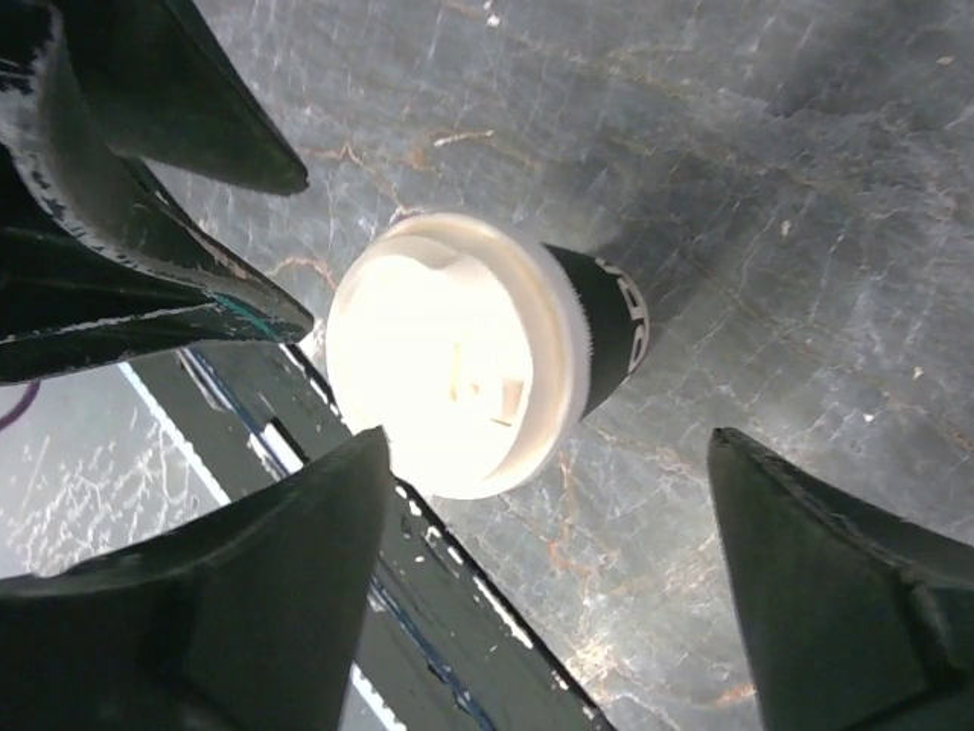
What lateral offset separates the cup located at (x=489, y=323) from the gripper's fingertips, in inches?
left by 0.6
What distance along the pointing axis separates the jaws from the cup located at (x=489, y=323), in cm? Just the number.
4.2
